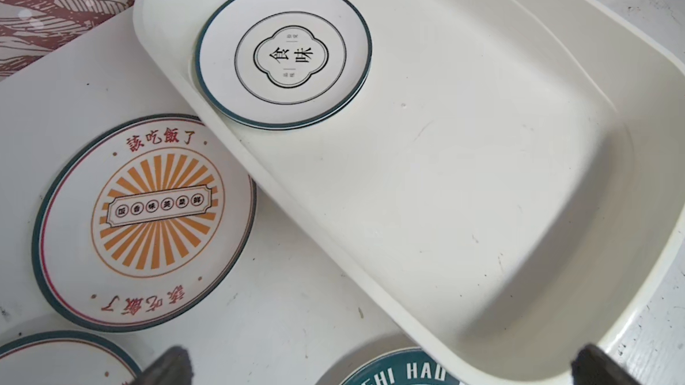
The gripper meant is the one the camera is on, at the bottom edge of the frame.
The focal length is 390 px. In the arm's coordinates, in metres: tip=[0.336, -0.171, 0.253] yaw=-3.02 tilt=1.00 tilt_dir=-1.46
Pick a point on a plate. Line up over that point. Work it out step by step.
Plate: at (143, 227)
Where the gripper would land: (367, 380)
Offset right in the picture ≈ -0.196 m
Offset up in the picture ≈ 0.110 m
Picture right, in the arm's axes = (cos(yaw), sin(yaw)) = (cos(-3.02), sin(-3.02)) = (-0.993, -0.121)
Picture up, in the arm's axes = (-sin(yaw), cos(yaw)) = (0.121, -0.993)
Move = offset right * picture right + offset up * picture up = -0.196 * (-0.993, -0.121) + 0.110 * (0.121, -0.993) = (0.208, -0.086) m
Goal = tip + move = (0.336, -0.171) + (0.208, -0.086) = (0.544, -0.257) m
Distance to move = sqrt(0.208^2 + (-0.086)^2) = 0.225 m
Lined up to begin with (within 0.02 m)? 0.225 >= 0.02, so no
